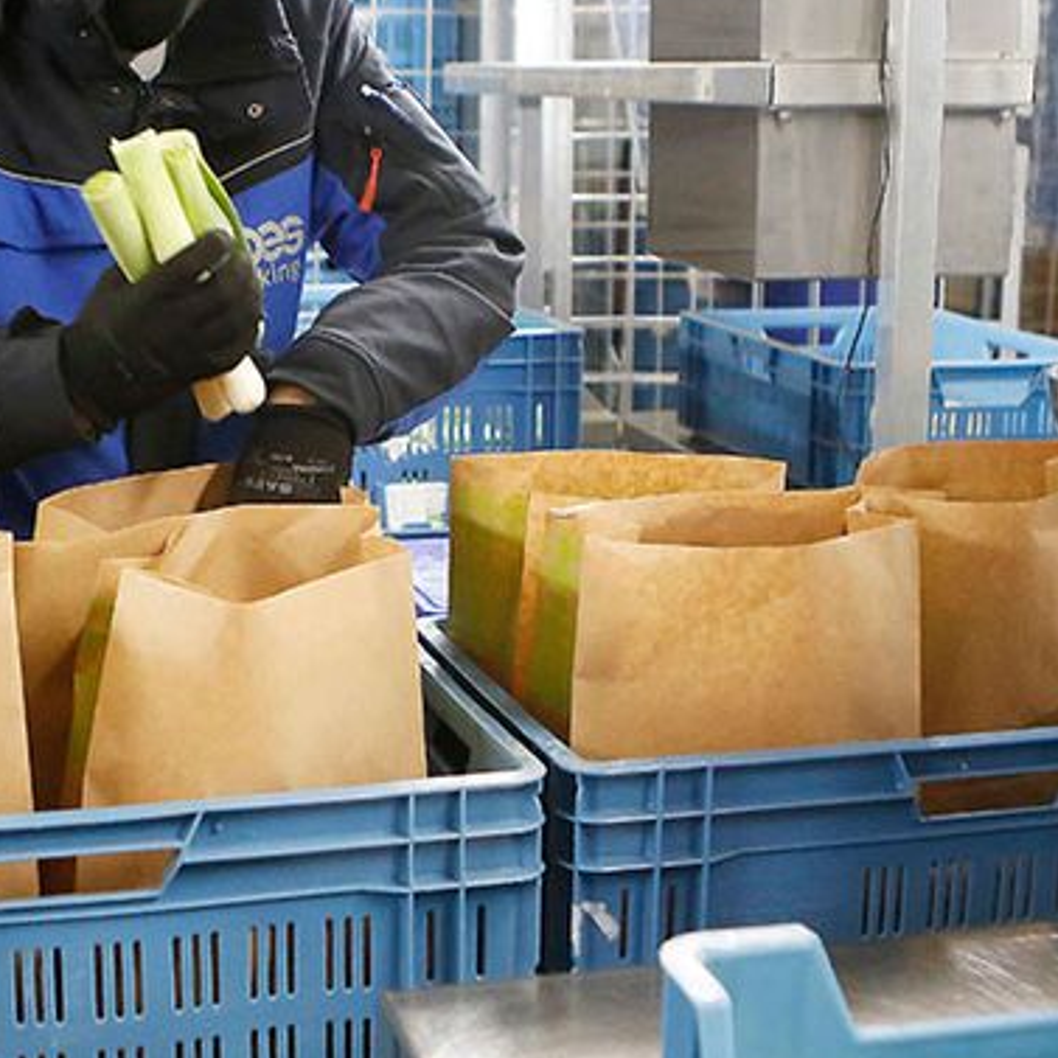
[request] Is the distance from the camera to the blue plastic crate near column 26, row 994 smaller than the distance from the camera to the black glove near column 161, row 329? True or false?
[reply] true
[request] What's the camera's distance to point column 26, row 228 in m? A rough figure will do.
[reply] 2.3 metres
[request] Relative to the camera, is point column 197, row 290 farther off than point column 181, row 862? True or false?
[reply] true
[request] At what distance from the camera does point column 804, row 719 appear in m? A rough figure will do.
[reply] 1.8 metres
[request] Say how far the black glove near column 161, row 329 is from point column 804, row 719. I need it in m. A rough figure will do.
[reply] 0.6 metres
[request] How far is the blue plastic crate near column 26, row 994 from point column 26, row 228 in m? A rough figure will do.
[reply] 0.8 metres
